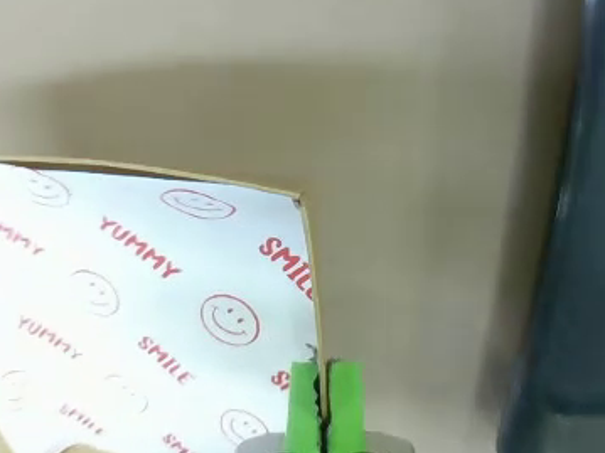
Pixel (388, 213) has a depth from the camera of 0.22 meters.
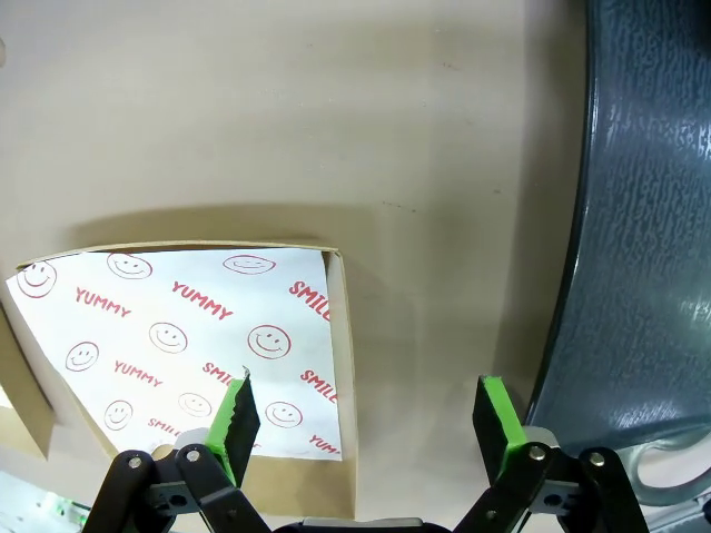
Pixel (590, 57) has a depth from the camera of 0.10 meters.
